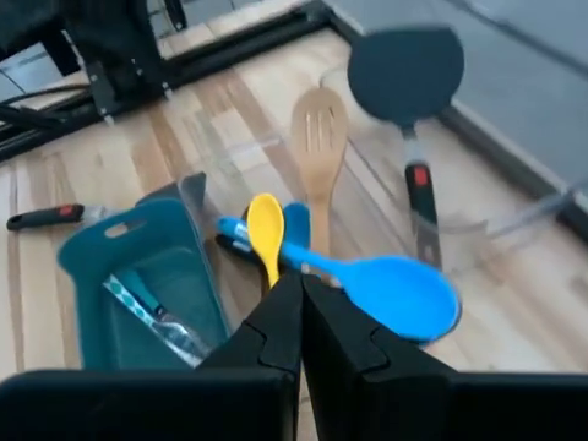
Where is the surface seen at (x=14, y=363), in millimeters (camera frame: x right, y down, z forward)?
(-301, 154, 401)

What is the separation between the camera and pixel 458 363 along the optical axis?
1.209 ft

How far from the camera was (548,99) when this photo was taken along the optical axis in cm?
177.1

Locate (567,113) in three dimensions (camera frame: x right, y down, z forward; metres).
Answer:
(1.116, -0.439, 1.710)

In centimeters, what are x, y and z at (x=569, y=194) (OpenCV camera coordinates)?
(22.9, -2.2, 34.9)

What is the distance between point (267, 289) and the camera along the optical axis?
410mm

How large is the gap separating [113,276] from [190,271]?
0.087 meters

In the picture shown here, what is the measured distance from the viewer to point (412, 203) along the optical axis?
431 mm

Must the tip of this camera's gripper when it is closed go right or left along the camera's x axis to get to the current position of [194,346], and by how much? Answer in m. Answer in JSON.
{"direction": "left", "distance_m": 0.087}

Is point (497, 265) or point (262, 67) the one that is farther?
point (262, 67)

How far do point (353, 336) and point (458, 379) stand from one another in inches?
1.31

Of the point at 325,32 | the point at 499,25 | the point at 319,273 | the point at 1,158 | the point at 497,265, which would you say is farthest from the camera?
the point at 499,25

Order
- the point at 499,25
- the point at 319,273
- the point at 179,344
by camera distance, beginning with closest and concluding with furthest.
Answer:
1. the point at 179,344
2. the point at 319,273
3. the point at 499,25

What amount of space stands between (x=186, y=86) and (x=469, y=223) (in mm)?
486

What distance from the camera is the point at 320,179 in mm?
388

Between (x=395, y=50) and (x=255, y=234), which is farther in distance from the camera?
(x=395, y=50)

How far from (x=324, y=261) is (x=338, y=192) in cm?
16.1

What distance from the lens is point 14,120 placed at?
1.866ft

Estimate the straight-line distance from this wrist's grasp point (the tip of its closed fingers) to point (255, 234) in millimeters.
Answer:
279

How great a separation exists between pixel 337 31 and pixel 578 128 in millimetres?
1422

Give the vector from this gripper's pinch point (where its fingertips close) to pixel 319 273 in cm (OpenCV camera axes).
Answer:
(2.1, 3.0, 25.9)

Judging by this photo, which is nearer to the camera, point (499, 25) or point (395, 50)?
point (395, 50)

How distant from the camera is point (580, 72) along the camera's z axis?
1.847 metres

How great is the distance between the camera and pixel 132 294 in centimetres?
39.8

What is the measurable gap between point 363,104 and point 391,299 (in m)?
0.254

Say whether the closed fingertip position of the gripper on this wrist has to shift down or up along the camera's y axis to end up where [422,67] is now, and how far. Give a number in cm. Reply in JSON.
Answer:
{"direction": "up", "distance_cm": 19.2}

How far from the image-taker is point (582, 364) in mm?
360
